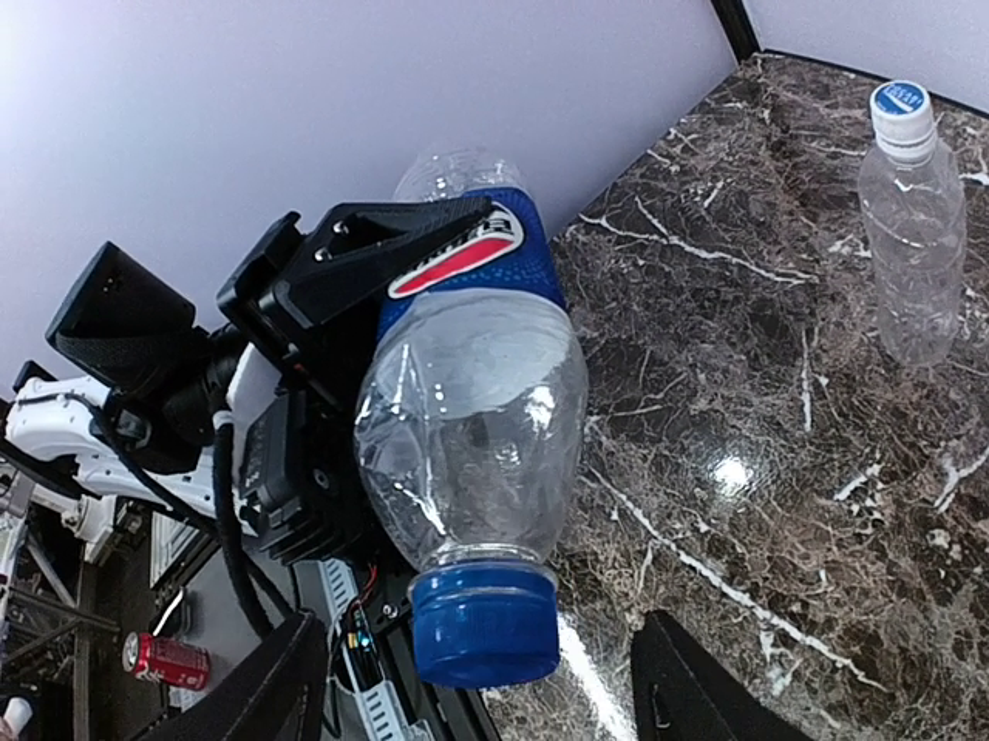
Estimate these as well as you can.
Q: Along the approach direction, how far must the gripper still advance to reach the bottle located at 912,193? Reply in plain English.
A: For the fingertips to be even with the bottle located at 912,193, the arm must advance 5.5 inches.
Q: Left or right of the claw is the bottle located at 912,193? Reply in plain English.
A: The side of the gripper that the bottle located at 912,193 is on is the right.
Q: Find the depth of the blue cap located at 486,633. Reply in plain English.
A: The blue cap located at 486,633 has a depth from the camera of 3.5 inches.
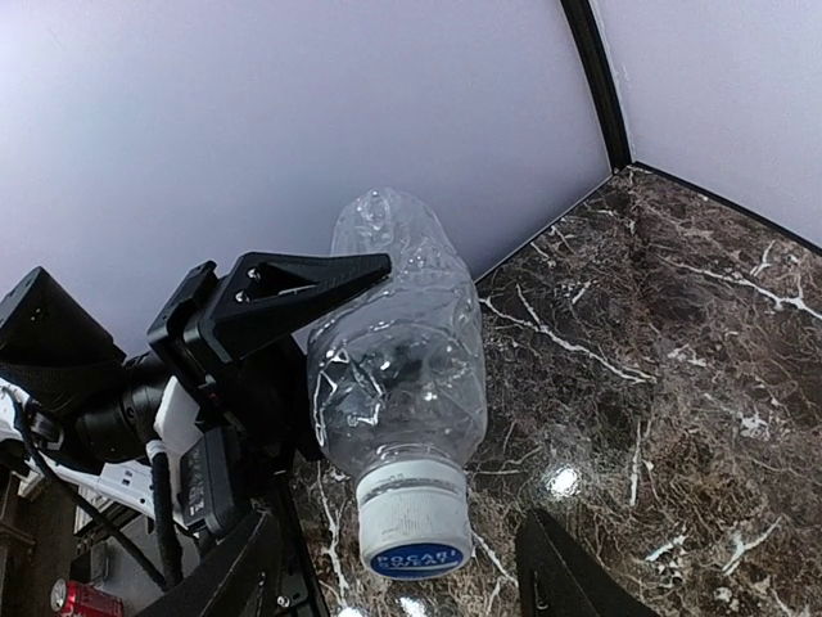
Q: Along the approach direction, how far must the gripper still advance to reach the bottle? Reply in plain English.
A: For the fingertips to be even with the bottle, the arm must advance 2.4 inches.
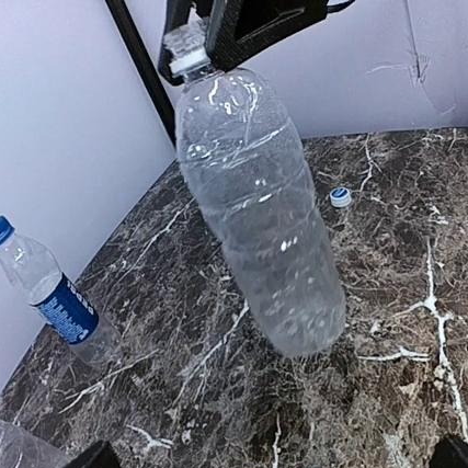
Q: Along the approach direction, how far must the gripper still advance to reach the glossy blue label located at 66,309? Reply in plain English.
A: For the fingertips to be even with the glossy blue label located at 66,309, the arm must advance 10.3 inches.
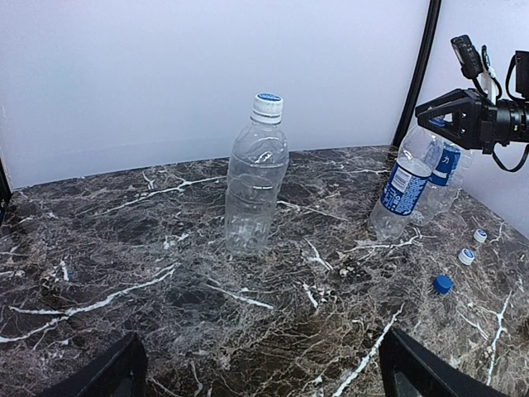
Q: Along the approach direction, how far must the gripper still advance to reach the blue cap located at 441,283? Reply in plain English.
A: For the fingertips to be even with the blue cap located at 441,283, the arm must advance 8.5 inches.
